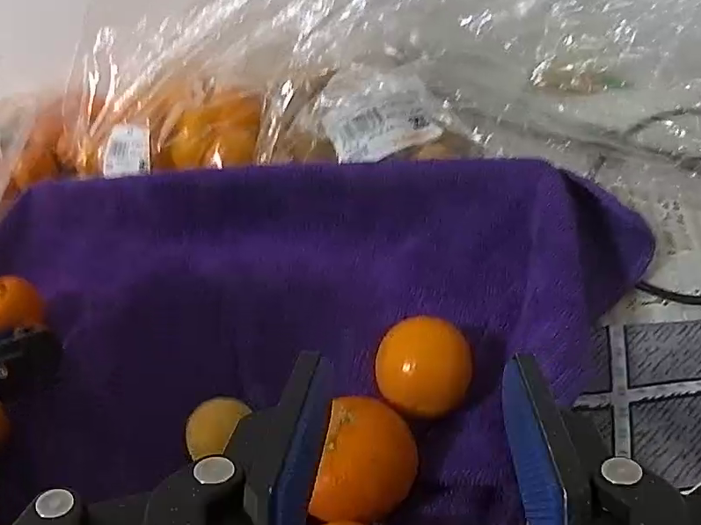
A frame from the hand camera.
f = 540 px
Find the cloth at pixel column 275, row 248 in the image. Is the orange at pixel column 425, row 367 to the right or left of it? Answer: Right
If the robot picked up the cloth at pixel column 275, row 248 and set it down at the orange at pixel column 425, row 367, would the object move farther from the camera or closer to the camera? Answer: Closer
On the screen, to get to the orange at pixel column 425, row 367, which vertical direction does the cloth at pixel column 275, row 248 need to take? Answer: Down
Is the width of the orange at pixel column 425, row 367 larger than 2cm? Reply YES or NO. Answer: YES
